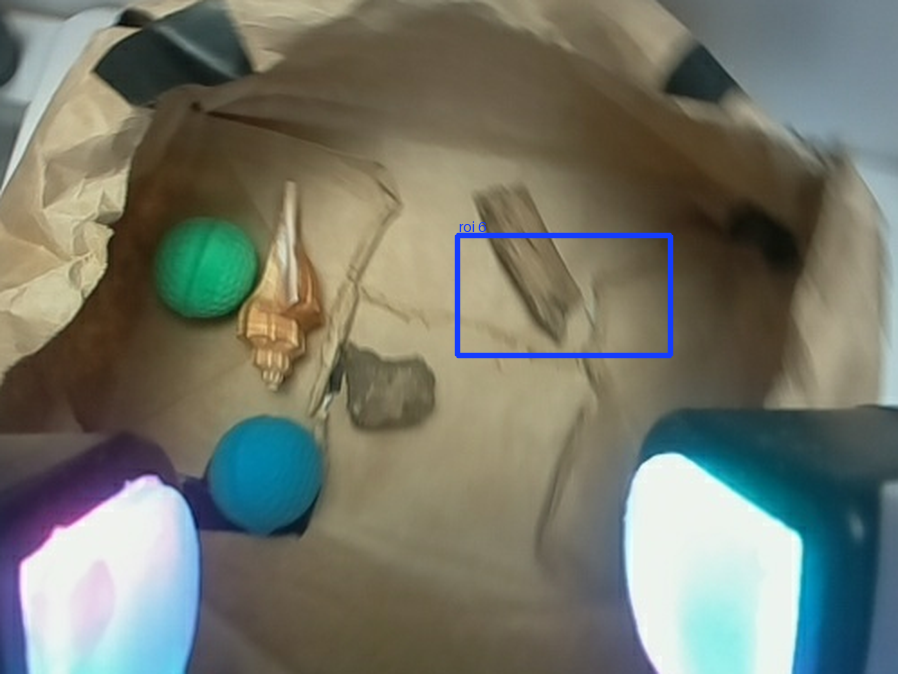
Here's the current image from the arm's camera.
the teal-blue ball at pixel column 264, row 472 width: 42 mm.
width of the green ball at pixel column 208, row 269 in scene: 40 mm.
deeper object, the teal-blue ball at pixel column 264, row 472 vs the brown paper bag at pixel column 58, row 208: The teal-blue ball.
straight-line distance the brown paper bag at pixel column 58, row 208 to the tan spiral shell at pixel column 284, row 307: 91 mm.
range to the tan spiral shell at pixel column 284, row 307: 228 mm.
